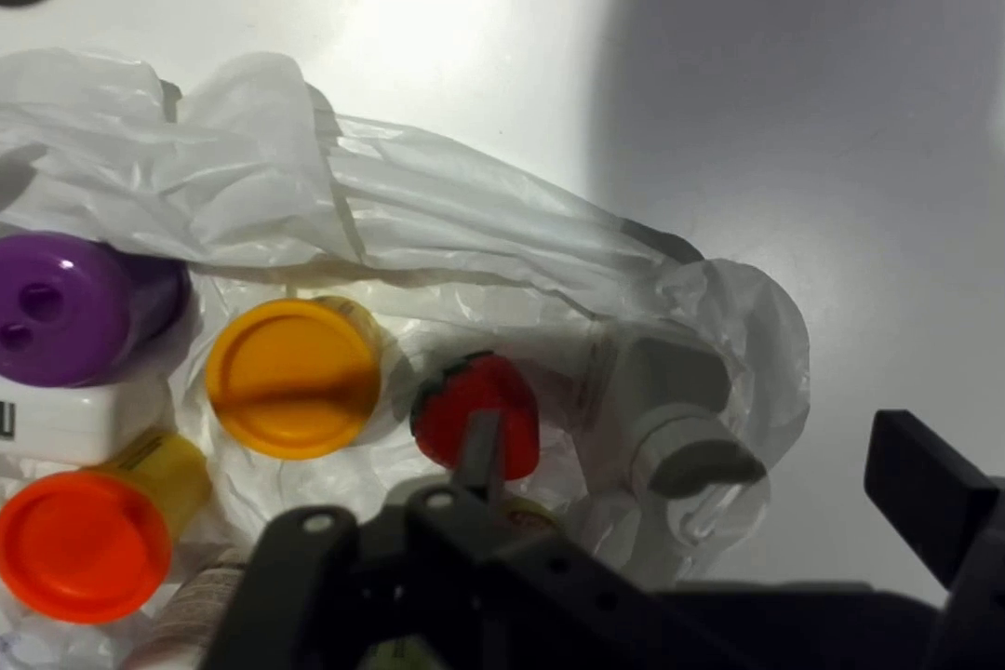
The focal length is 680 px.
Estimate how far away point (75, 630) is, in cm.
23.5
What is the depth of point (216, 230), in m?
0.195
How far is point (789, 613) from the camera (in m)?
0.091
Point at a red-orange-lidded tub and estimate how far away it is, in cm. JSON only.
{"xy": [82, 546], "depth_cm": 21.8}
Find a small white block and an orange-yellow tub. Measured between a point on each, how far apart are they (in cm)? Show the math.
Small white block: at (64, 420), depth: about 21.3 cm
Orange-yellow tub: at (294, 376), depth: about 21.2 cm
Difference across the image: about 7.3 cm
Depth difference = 21.3 - 21.2 = 0.1 cm
Distance = sqrt(difference across the image^2 + depth difference^2) = sqrt(7.3^2 + 0.1^2) = 7.3 cm
